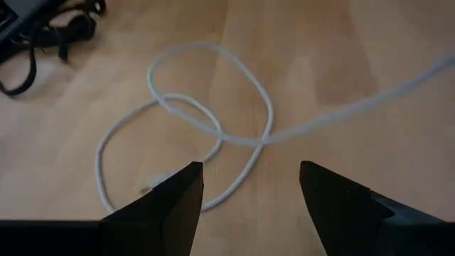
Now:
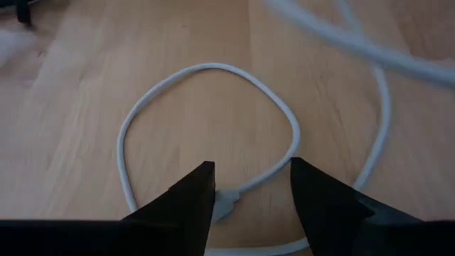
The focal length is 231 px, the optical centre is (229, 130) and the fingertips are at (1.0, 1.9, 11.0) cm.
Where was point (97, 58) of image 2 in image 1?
[105, 86]
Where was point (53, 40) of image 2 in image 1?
[79, 71]
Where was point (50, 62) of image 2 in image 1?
[72, 87]
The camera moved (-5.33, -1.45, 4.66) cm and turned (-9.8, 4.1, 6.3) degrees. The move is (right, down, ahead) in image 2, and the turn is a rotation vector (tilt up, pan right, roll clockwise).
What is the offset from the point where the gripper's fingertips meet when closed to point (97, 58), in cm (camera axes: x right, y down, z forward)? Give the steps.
In image 1: (105, 86)
Lens distortion: small
Corrected for the turn = (105, 86) rotated by (9.8, -4.1, -6.3) degrees = (70, 57)
Shift in x = 70 - 97 = -27 px
Pixels from centre = 70 - 229 = -159 px
Depth = (focal length * move right - pixels from centre * move ahead) / shift = (231 * (-5.33) - (-159) * 4.66) / (-27) = (-1231.23 - (-740.94)) / (-27) = -490.29 / (-27) = 18.2 cm
Right of the camera ~ -10.6 cm
Down from the camera ~ -5.7 cm
From the fingertips = (right, down, depth) - fingertips = (-10.6, -5.7, 18.2) - (1.0, 1.9, 11.0) = (-11.6, -7.6, 7.2) cm
Would closing now pinch that exact spot? no
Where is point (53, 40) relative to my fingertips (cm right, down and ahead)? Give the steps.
In image 1: (79, 71)
Lens distortion: small
Corrected for the turn = (79, 71) rotated by (9.8, -4.1, -6.3) degrees = (36, 42)
Shift in x = 36 - 53 = -17 px
Pixels from centre = 36 - 229 = -193 px
Depth = (focal length * move right - pixels from centre * move ahead) / shift = (231 * (-5.33) - (-193) * 4.66) / (-17) = (-1231.23 - (-899.38)) / (-17) = -331.85 / (-17) = 19.5 cm
Right of the camera ~ -15.0 cm
Down from the camera ~ -7.7 cm
From the fingertips = (right, down, depth) - fingertips = (-15.0, -7.7, 19.5) - (1.0, 1.9, 11.0) = (-16.0, -9.6, 8.5) cm
Would closing now pinch that exact spot? no
